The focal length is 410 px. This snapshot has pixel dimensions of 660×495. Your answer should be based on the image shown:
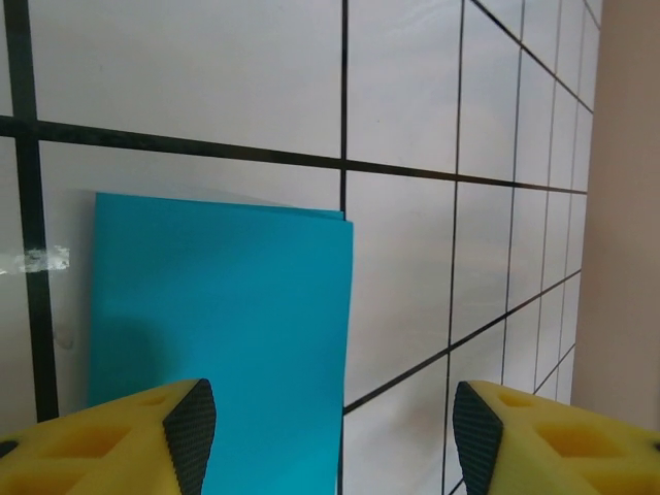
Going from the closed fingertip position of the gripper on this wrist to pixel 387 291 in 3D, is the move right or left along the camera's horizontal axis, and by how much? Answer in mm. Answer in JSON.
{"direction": "right", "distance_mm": 25}

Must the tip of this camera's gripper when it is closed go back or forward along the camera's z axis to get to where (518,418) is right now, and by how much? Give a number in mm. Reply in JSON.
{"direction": "back", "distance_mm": 22}

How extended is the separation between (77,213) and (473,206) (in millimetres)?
218

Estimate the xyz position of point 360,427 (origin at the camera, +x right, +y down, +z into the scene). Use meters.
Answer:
(0.014, 0.078, 0.178)

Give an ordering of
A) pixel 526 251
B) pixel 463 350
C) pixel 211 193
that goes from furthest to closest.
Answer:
pixel 526 251
pixel 463 350
pixel 211 193

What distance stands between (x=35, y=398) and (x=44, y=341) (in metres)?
0.012

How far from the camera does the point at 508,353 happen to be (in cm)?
32.7

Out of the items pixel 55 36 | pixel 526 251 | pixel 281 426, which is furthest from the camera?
pixel 526 251

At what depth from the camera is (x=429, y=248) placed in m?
0.212

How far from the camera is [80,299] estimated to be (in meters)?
0.091

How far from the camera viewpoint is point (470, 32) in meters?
0.229

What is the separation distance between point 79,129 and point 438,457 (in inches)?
9.76

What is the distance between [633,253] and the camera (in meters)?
0.544

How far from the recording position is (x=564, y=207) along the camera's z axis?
17.13 inches

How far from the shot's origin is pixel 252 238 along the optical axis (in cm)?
12.2

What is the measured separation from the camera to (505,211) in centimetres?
29.6

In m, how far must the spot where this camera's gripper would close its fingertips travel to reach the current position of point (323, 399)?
0.066

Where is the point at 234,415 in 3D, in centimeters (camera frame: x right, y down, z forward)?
(-2.8, 5.0, 12.3)

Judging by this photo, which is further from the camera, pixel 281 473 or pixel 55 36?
pixel 281 473

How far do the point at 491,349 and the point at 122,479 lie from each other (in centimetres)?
28.5

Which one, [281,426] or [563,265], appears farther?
[563,265]

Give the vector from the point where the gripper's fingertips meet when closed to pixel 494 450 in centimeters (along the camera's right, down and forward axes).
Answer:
(2.8, 0.2, -2.1)

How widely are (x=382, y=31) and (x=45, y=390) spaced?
0.166 m

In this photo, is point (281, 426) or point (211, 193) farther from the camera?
point (281, 426)

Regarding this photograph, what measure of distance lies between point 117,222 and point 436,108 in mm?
167

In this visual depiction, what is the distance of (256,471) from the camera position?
0.132 meters

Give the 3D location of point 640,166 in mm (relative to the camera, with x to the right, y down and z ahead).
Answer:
(414, -110, 534)
